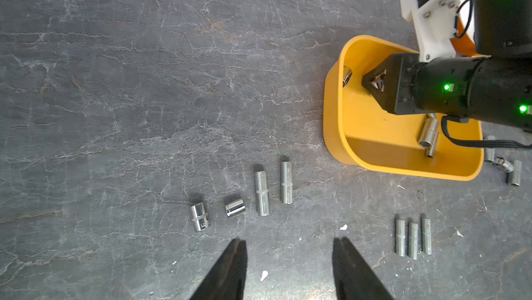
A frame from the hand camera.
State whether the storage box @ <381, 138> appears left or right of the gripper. Right.
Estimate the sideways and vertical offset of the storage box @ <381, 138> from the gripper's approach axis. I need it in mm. 146 mm to the right and 78 mm down.
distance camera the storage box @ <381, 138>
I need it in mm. 333 mm.
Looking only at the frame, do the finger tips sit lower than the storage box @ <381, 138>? Yes.
